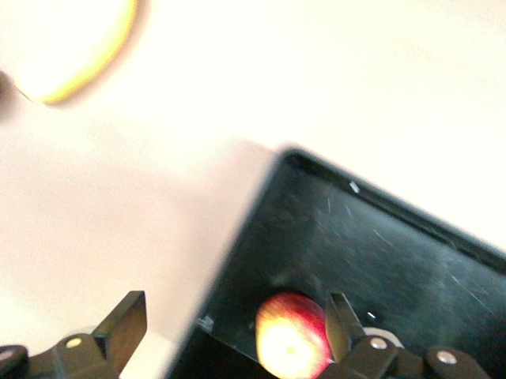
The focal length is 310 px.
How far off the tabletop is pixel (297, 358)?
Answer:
2.8 in.
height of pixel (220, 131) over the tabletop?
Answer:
0.0 in.
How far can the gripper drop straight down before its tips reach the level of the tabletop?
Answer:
6.5 in.
